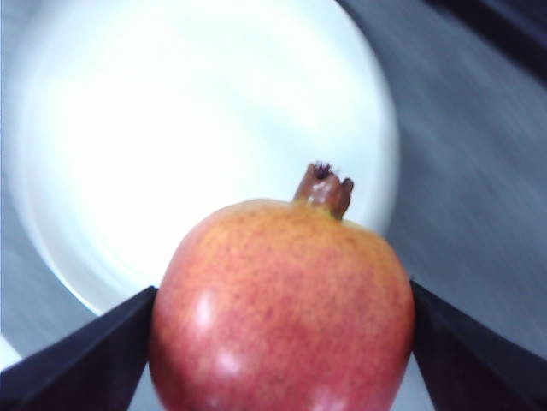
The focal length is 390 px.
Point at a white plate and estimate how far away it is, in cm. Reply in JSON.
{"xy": [156, 113], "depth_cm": 22.4}
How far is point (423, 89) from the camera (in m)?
0.201
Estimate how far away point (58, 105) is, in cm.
23.2
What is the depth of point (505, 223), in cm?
19.4
